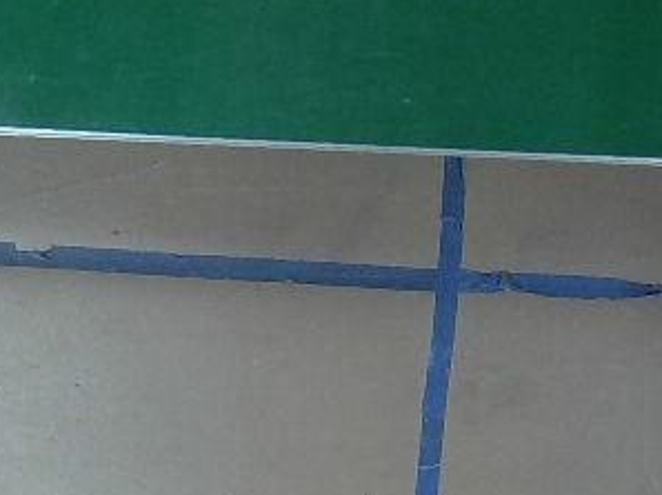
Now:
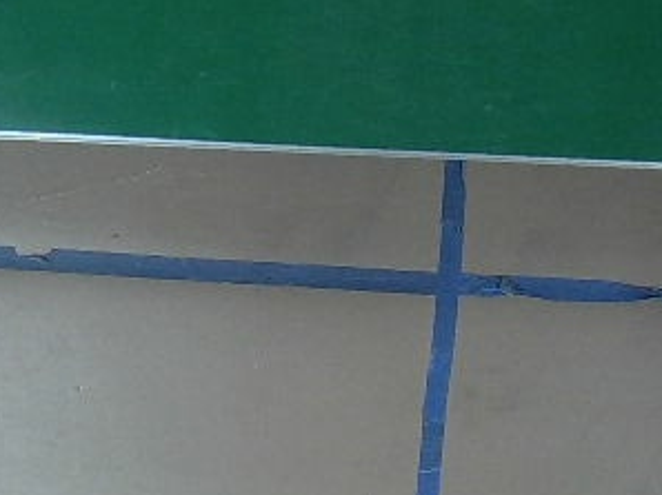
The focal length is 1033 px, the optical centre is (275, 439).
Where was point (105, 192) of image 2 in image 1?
[105, 188]
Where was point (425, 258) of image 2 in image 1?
[425, 255]
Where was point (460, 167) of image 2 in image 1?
[460, 163]
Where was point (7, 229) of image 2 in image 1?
[7, 226]
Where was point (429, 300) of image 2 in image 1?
[429, 297]
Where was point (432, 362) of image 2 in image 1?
[431, 359]
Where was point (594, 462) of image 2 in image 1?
[593, 459]
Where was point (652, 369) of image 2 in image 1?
[651, 366]
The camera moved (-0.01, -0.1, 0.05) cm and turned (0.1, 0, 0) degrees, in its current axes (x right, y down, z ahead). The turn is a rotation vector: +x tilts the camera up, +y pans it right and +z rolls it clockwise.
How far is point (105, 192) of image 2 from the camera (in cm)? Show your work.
In image 1: (105, 188)
Lens distortion: small
Without the rotation = (105, 188) rotated by (-0.1, 0, 0) degrees = (105, 190)
Shift in y = 190 - 192 = -2 px, too small to triangulate
Estimated depth ≈ 44.6 cm
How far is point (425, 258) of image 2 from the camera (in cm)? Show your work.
In image 1: (425, 255)
Lens distortion: small
Without the rotation = (425, 255) rotated by (-0.1, 0, 0) degrees = (425, 257)
Shift in y = 257 - 258 = -1 px, too small to triangulate
Estimated depth ≈ 45.1 cm
